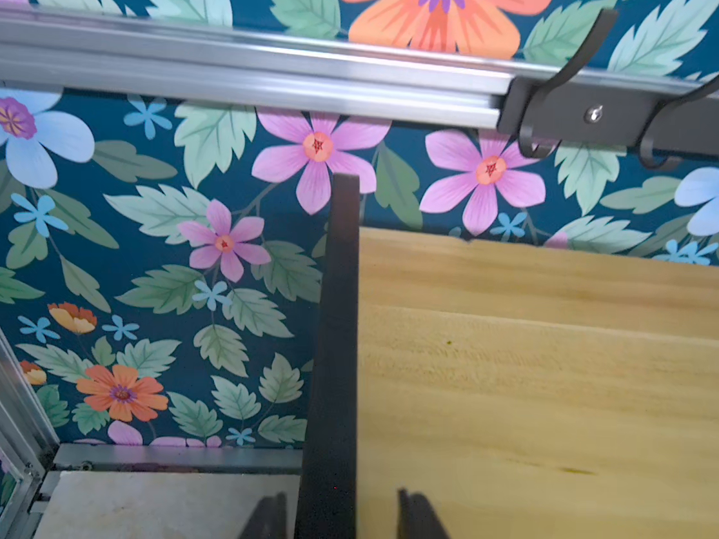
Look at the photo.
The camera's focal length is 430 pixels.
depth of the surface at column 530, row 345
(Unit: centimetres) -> The surface at column 530, row 345 sits about 21.3 cm away.
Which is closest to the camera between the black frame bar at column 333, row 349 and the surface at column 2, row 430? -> Closer: the black frame bar at column 333, row 349
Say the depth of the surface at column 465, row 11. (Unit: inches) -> Estimated at 9.9 in.
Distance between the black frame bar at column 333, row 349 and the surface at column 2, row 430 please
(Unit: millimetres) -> That's roughly 463 mm.
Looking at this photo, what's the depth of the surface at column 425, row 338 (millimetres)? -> Its depth is about 207 mm.
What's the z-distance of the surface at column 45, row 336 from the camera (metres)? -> The depth is 0.382 m.
